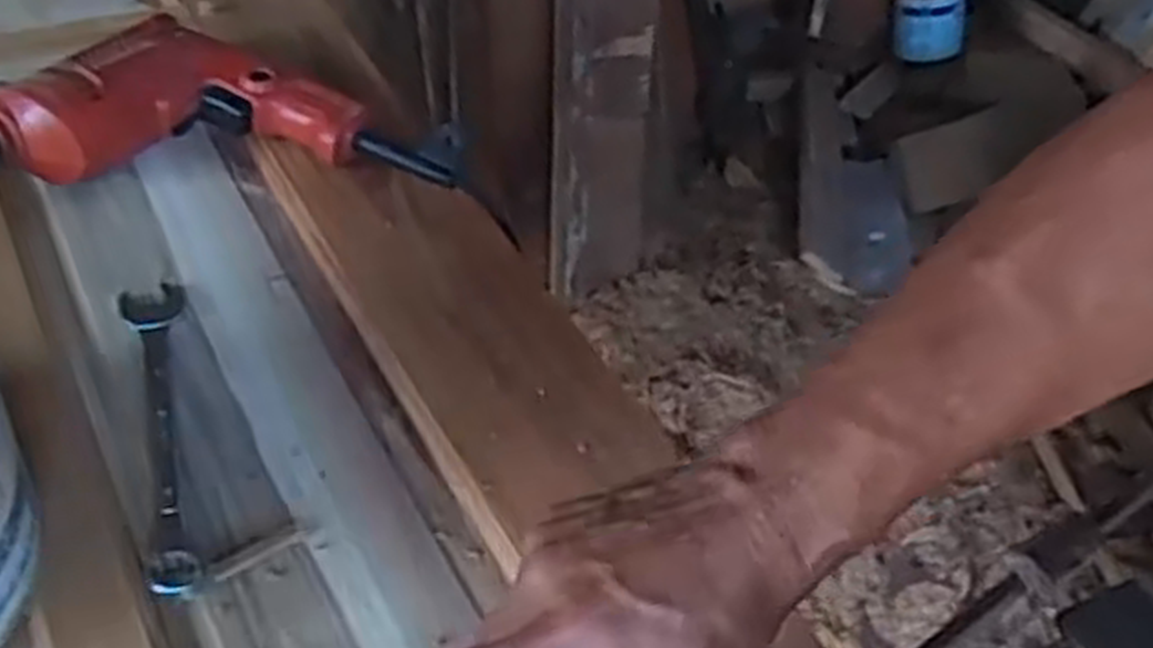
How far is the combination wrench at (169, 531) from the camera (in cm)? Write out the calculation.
Opposite edges: (151, 292), (171, 599)
Actual span across the line of sight ≈ 15.3 cm
Span in the image = √((171 − 151)² + (599 − 292)²) = 308 px
Focal length ≈ 1140 px
Distance = focal length × actual span ÷ span in the image = 1140 × 15.3 ÷ 308 = 56.6 cm
